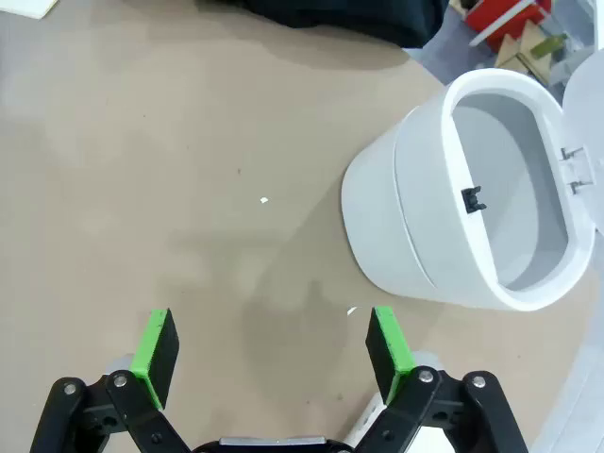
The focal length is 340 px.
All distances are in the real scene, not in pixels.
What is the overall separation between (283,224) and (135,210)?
111mm

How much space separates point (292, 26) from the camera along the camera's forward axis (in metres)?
0.273

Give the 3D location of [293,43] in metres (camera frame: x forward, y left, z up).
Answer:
(0.272, 0.009, 0.169)

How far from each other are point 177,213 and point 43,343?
0.501 feet

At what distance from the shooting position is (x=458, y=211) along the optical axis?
0.464ft

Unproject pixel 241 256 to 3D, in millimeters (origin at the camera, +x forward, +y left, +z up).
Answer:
(246, 45, -16)

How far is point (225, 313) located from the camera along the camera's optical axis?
0.786ft

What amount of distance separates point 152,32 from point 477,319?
1.301 ft

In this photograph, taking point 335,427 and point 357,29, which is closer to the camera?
point 335,427

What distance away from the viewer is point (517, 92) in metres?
0.170

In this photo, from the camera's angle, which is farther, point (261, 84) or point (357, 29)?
point (357, 29)

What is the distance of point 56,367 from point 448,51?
6.067ft

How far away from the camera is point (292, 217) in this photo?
0.258 meters

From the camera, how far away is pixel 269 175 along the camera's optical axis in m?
0.256

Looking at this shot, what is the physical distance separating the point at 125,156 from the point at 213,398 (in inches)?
7.65

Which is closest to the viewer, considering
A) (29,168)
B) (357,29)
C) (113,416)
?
(113,416)

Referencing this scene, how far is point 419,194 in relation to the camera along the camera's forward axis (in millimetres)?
164

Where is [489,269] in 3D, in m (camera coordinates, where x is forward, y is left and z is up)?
(0.143, -0.087, -0.016)

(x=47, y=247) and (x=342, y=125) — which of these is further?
(x=342, y=125)

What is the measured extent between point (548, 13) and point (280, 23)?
170.2 centimetres

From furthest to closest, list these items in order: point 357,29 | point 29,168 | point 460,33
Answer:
point 460,33 > point 357,29 > point 29,168

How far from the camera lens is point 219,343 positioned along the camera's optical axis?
0.776 feet

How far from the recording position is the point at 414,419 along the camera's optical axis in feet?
0.255
